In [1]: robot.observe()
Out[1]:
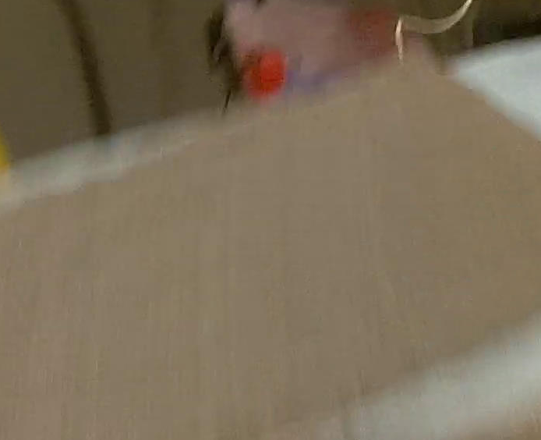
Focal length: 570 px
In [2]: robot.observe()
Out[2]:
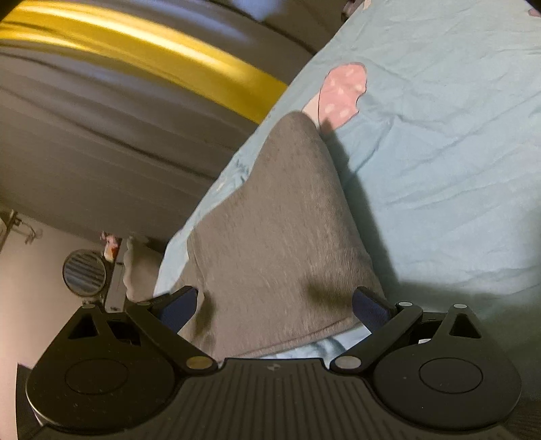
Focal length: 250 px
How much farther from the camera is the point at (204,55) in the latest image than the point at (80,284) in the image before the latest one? 69.8 cm
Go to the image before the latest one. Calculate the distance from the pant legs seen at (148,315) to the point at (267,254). 6.6 cm
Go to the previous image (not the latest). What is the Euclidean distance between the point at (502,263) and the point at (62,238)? 23.1 cm
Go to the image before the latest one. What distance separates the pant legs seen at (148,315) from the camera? 26.1 cm
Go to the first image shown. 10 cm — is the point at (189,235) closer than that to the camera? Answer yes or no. no
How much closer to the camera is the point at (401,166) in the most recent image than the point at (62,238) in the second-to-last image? 11.6 cm
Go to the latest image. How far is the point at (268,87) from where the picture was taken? 113.9 cm
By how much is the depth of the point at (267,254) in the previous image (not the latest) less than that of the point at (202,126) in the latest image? 99.3 cm
